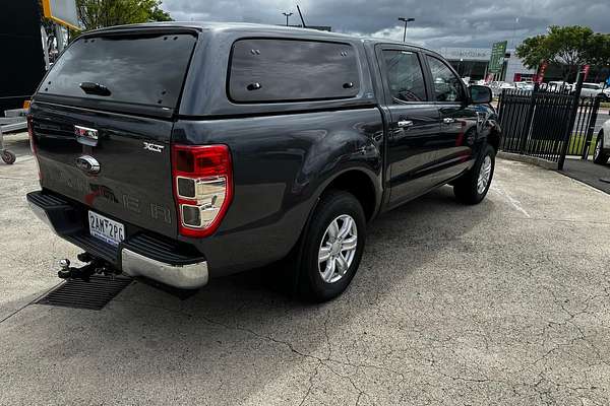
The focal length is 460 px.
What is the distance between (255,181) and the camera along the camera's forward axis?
95.7 inches

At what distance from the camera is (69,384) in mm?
2410

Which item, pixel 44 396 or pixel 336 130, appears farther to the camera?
pixel 336 130

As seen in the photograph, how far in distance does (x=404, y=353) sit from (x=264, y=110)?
1.64 m

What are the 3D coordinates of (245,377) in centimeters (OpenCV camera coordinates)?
(-32, 95, 250)

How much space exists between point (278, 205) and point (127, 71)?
1.14 m

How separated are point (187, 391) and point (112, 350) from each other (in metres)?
0.62

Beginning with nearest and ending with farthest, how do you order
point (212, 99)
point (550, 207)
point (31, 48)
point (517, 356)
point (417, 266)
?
point (212, 99)
point (517, 356)
point (417, 266)
point (550, 207)
point (31, 48)

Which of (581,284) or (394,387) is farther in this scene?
(581,284)

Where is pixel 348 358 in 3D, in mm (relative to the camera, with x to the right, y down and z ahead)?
(252, 909, 2684)

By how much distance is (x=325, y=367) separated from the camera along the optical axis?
260 cm

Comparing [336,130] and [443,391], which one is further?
[336,130]

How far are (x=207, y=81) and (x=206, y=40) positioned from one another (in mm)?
248

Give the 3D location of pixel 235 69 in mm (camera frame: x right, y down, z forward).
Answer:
(-373, -716, 2467)

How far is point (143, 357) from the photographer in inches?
104

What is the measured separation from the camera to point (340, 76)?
3193mm

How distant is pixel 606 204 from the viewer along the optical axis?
6289 mm

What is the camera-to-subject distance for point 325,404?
7.61 ft

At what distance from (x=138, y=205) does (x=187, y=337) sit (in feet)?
3.00

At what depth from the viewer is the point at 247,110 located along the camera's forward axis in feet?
8.04

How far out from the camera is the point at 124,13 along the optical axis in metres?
18.4

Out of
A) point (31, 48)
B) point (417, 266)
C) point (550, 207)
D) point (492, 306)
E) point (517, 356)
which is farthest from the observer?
point (31, 48)

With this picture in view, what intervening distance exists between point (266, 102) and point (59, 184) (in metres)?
1.52
